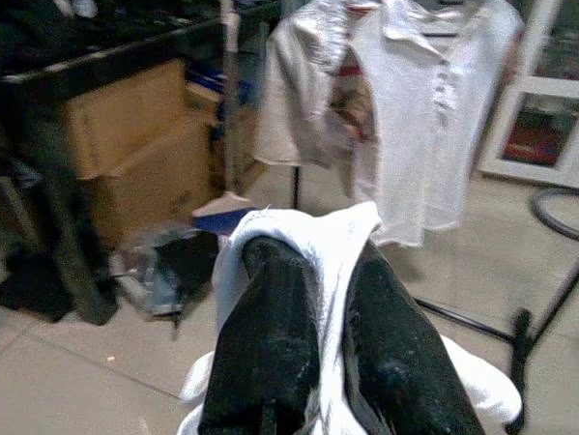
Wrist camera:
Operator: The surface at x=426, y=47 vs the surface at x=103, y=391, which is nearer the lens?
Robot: The surface at x=426, y=47
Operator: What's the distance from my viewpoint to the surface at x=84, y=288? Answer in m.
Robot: 1.000 m
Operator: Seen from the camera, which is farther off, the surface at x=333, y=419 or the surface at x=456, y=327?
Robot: The surface at x=456, y=327
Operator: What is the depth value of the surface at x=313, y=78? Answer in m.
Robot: 0.793 m
